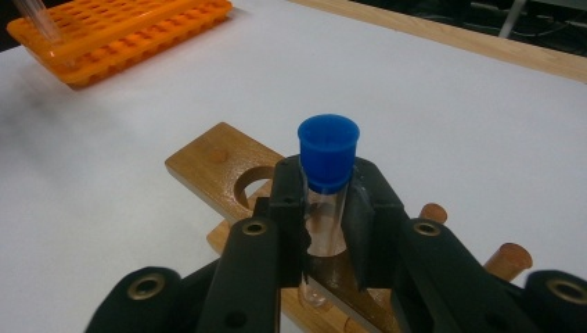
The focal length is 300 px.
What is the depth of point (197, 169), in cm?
12.8
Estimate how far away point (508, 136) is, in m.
0.247
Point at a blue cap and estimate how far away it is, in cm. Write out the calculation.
Position in the image: (327, 132)
Endpoints: (328, 114), (328, 193)
Size in pixels = 193 - 114 = 79 px
Real size ≈ 1.9 cm
Depth = focal length * real size / size in pixels = 300 * 1.9 / 79 = 7.2 cm
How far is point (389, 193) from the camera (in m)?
0.076
